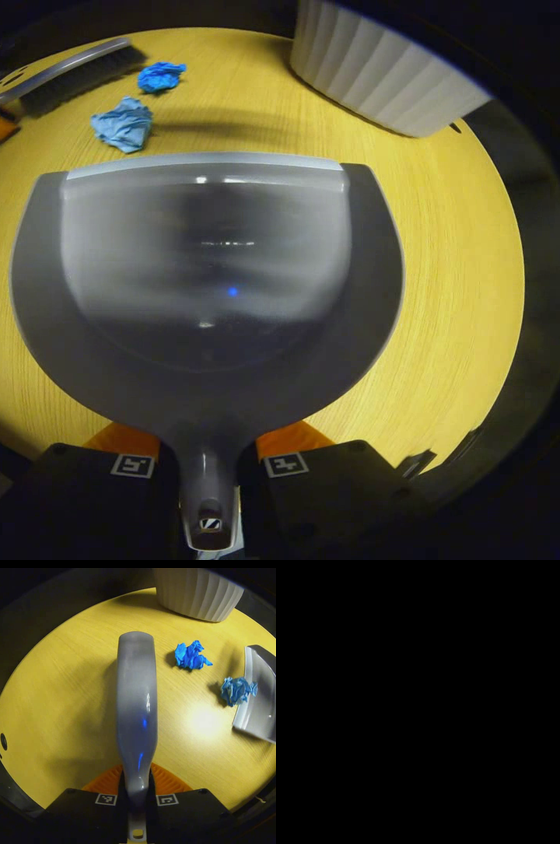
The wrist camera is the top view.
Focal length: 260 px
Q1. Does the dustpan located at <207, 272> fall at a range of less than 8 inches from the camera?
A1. Yes.

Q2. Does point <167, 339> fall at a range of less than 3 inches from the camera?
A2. No.

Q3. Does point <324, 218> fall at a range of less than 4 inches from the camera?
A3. No.

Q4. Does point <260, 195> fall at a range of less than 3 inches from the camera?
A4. No.

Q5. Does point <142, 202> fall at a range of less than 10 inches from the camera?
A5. Yes.

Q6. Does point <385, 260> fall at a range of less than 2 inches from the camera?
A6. No.

